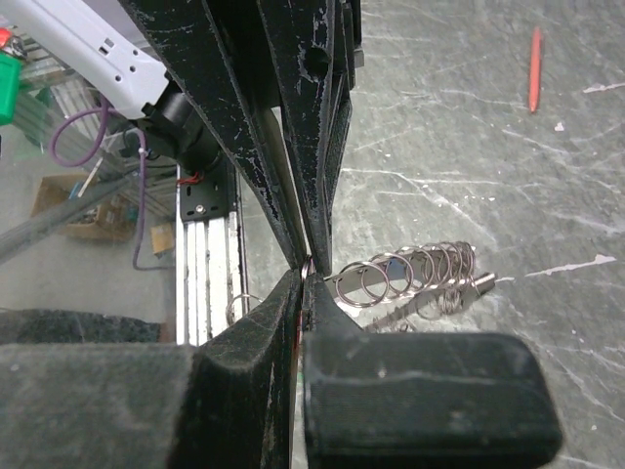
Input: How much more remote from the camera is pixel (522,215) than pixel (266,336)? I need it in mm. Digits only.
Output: 379
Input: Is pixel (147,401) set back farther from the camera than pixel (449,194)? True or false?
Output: False
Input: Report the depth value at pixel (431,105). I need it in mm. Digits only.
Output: 539
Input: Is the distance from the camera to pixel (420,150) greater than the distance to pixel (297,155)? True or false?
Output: True
